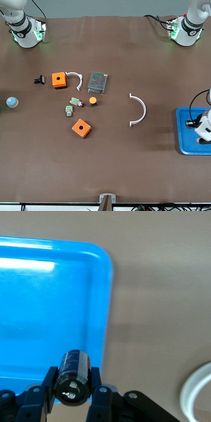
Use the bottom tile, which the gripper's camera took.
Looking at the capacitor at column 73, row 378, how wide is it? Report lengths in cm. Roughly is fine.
Approx. 3 centimetres
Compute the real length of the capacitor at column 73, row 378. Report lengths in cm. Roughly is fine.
Approx. 5 centimetres
